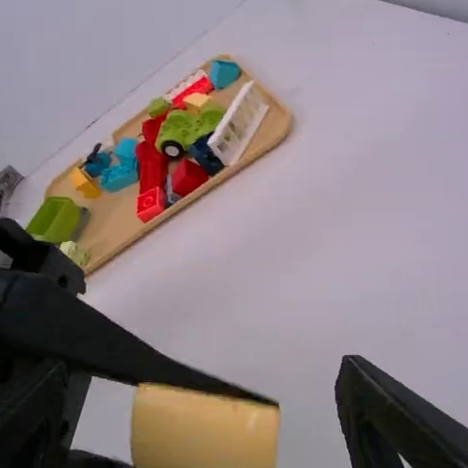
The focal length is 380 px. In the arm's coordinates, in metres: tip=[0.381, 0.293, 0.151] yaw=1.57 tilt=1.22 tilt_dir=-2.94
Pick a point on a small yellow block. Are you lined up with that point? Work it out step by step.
Small yellow block: pixel (206, 429)
Spot straight below the gripper: (225, 392)
Gap right in the picture: about 0.002 m
Gap up in the picture: about -0.012 m
Picture right, in the arm's axes = (cos(yaw), sin(yaw)) = (cos(1.57), sin(1.57)) = (0.001, 1.000)
Picture up, in the arm's axes = (-sin(yaw), cos(yaw)) = (-1.000, 0.001)
Move = gap right * picture right + gap up * picture up = 0.002 * (0.001, 1.000) + (-0.012) * (-1.000, 0.001) = (0.012, 0.002) m
Goal = tip + move = (0.381, 0.293) + (0.012, 0.002) = (0.393, 0.295) m
Length of the move = sqrt(0.012^2 + 0.002^2) = 0.012 m
Lined up (within 0.02 m)? 0.012 < 0.02, so yes
